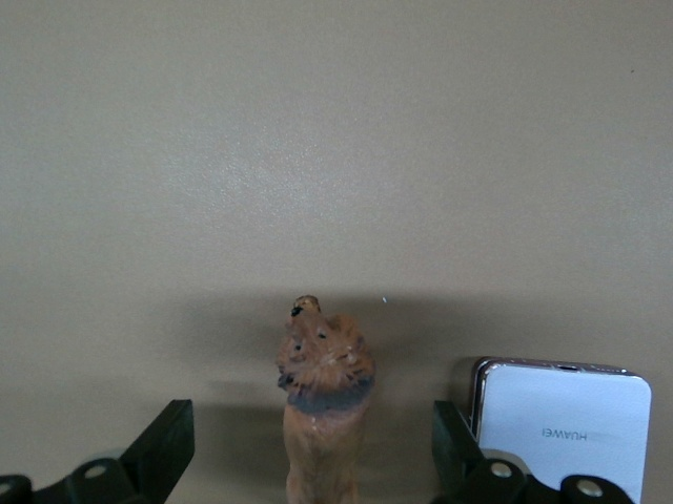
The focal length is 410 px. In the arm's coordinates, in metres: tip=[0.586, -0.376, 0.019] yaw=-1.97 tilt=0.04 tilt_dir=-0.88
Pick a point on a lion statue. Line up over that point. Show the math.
Lion statue: at (323, 404)
Going straight down, the gripper lands at: (314, 410)
Gap right in the image ≈ 0.005 m
Gap up in the image ≈ 0.017 m
Image right, in the arm's axes = (cos(yaw), sin(yaw)) = (cos(-1.97), sin(-1.97)) = (-0.389, -0.921)
Image up, in the arm's axes = (-sin(yaw), cos(yaw)) = (0.921, -0.389)
Move = gap right * image right + gap up * image up = 0.005 * (-0.389, -0.921) + 0.017 * (0.921, -0.389) = (0.014, -0.011) m
New position = tip + move = (0.586, -0.376) + (0.014, -0.011) = (0.600, -0.387) m
Length of the move = sqrt(0.014^2 + (-0.011)^2) = 0.018 m
Already lined up (within 0.02 m)? 0.018 < 0.02, so yes
